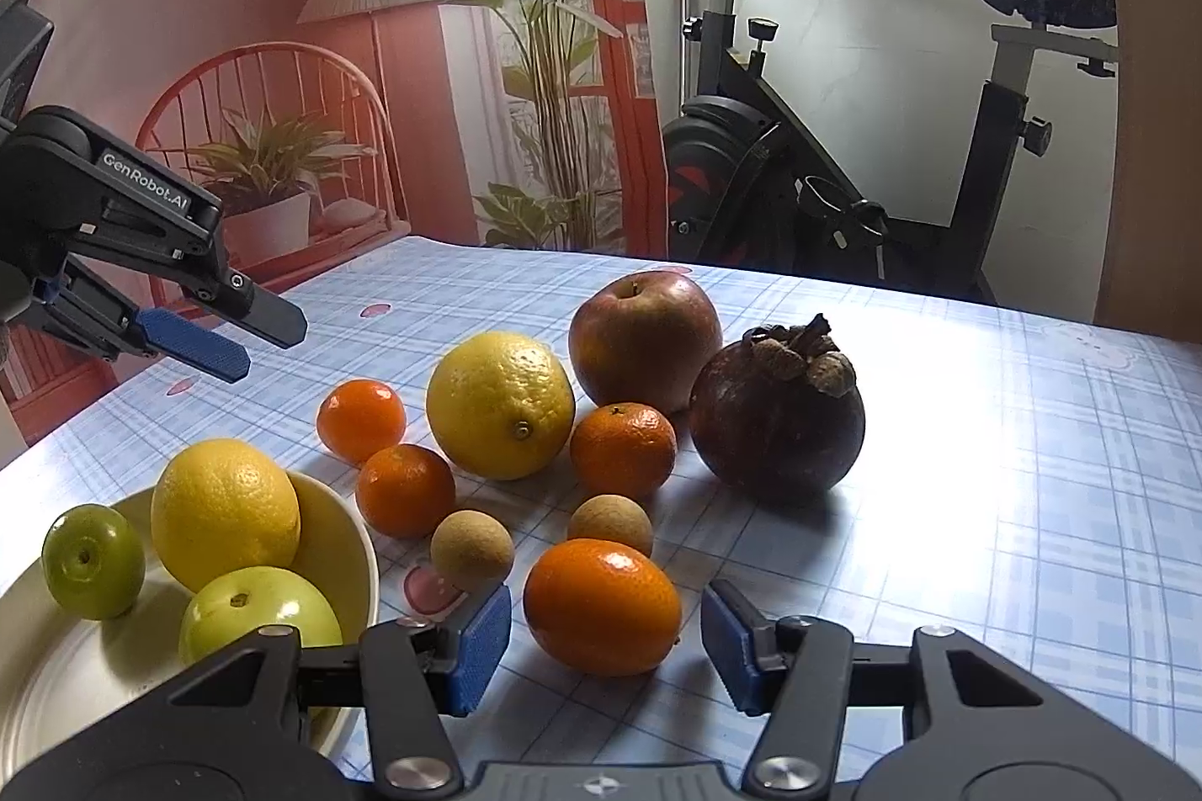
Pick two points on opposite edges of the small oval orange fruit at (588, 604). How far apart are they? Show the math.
True span ~ 3.6 cm
Endpoints: (524, 585), (679, 631)
Apparent span = sqrt((679 - 524)**2 + (631 - 585)**2) = 162 px
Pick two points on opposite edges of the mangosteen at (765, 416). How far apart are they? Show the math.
True span ~ 5.8 cm
Endpoints: (690, 433), (861, 396)
Apparent span = sqrt((861 - 690)**2 + (433 - 396)**2) = 175 px
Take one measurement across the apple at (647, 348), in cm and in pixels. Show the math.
True span ~ 6.3 cm
Endpoints: (614, 281), (680, 412)
Apparent span = sqrt((680 - 614)**2 + (412 - 281)**2) = 147 px
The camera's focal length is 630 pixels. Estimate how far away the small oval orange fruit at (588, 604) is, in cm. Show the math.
Depth = focal length * true span / apparent span = 630 * 3.6 / 162 = 14.0 cm
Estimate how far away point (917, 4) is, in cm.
84.8
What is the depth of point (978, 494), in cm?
19.9
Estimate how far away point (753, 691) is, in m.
0.091
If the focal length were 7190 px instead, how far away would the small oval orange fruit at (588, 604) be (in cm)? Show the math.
Depth = focal length * true span / apparent span = 7190 * 3.6 / 162 = 159.8 cm
